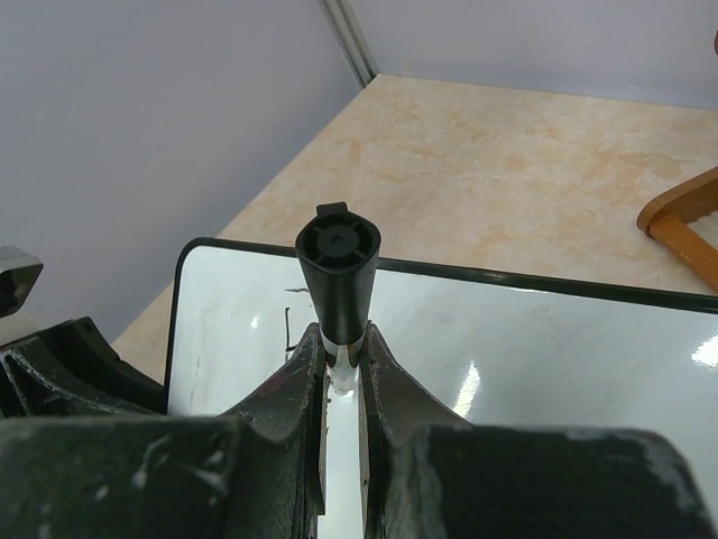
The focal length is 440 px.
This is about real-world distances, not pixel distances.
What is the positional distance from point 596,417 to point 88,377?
0.996 ft

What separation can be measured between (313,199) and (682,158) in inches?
15.97

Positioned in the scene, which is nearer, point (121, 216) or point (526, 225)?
point (526, 225)

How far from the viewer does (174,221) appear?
25.44 inches

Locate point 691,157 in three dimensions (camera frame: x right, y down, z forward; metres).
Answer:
(0.299, -0.104, 0.390)

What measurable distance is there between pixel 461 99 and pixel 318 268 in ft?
1.891

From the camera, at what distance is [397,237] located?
0.486 meters

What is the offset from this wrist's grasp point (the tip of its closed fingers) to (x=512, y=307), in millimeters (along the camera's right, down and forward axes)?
(69, -6, 38)

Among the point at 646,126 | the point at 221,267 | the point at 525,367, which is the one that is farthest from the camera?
the point at 646,126

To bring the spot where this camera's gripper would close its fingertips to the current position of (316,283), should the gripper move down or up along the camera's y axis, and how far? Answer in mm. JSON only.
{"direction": "up", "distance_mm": 18}

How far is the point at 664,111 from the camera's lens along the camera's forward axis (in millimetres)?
432

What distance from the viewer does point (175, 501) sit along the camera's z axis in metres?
0.031

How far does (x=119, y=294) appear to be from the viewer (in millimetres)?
634

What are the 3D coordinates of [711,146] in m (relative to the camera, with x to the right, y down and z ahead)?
(0.315, -0.113, 0.388)

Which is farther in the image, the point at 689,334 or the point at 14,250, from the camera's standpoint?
the point at 14,250

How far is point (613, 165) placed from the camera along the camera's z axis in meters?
0.420

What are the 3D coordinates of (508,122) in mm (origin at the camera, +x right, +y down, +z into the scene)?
(178, -178, 518)

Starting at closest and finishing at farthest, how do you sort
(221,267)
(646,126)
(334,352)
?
1. (334,352)
2. (221,267)
3. (646,126)

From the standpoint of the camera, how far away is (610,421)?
0.165 metres

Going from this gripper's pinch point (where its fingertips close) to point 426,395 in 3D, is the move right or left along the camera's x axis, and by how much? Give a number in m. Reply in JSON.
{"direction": "right", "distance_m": 0.018}

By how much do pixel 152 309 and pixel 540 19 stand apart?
0.598 m

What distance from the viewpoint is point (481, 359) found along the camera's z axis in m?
0.192

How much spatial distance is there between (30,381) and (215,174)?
0.454 m

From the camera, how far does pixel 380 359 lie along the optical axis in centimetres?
11.1

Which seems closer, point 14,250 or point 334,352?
point 334,352

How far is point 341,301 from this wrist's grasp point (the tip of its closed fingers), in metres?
0.065

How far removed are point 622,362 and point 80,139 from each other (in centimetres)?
60.8
